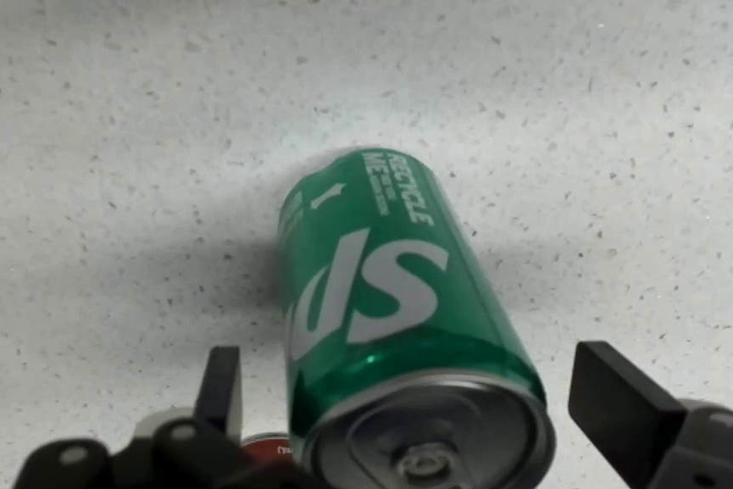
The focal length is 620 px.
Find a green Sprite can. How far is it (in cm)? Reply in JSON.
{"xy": [419, 422], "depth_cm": 12.9}
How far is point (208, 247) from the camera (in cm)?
22.0
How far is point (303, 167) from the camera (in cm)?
20.3
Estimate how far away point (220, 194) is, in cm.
20.8
